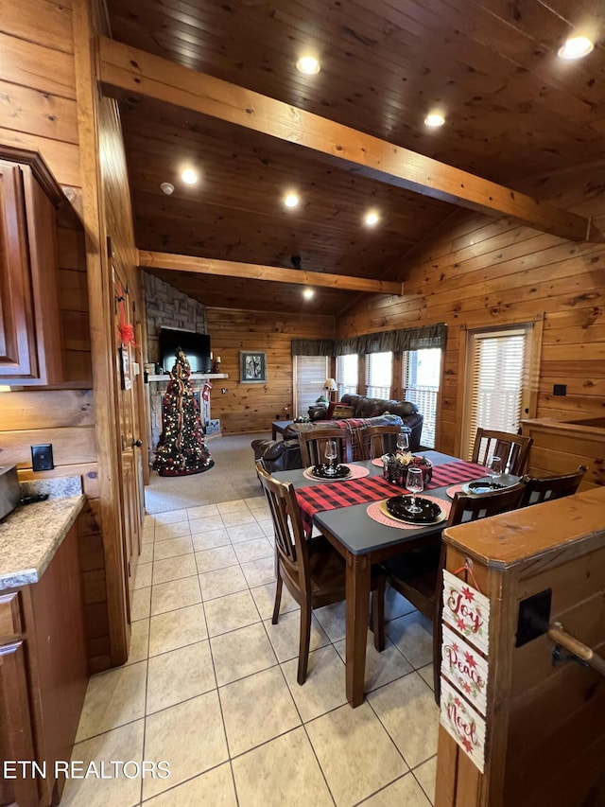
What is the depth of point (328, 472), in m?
2.15
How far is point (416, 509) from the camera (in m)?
1.59
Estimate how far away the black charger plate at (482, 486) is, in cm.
187.0
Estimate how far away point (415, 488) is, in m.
1.65
